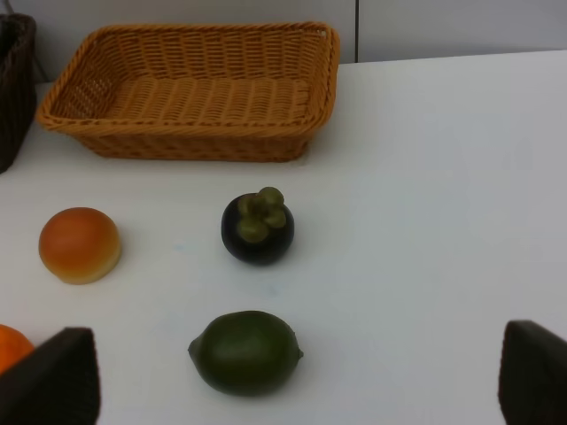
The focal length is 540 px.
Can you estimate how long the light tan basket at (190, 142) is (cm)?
~29.6 centimetres
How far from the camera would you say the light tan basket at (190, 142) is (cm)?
~53.5 centimetres
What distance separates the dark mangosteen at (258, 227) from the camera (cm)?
~43.5 centimetres
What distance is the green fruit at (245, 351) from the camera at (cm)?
~36.2 centimetres
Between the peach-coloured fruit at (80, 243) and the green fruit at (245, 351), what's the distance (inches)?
~7.1 inches
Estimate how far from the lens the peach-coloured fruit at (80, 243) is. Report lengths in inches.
~17.6 inches
